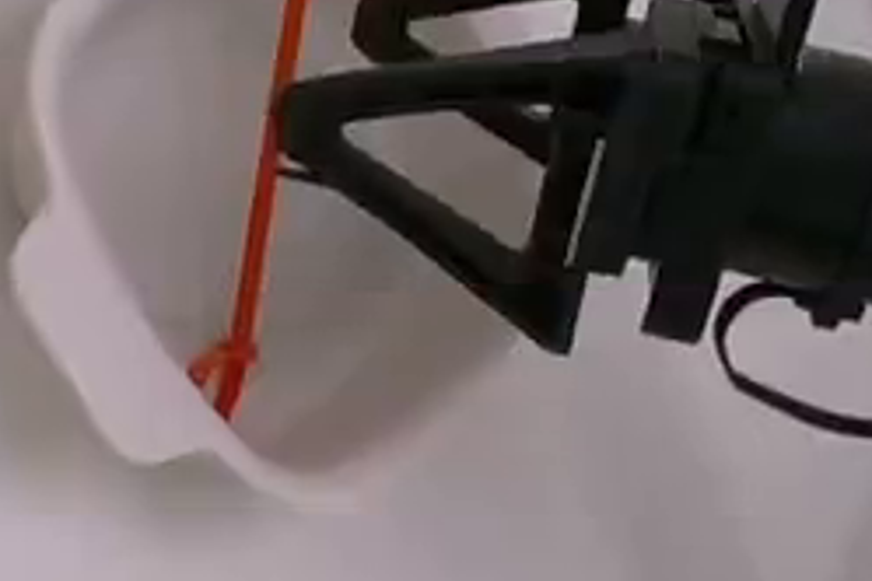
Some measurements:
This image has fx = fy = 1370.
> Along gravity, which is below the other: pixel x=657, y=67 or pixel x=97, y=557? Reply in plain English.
Pixel x=97, y=557 is lower.
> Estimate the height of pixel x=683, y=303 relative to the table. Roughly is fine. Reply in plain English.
It's 130 millimeters up.
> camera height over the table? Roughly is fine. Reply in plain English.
The camera is at 268 millimeters.
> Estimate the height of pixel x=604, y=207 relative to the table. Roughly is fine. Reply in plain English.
Its height is 132 millimeters.
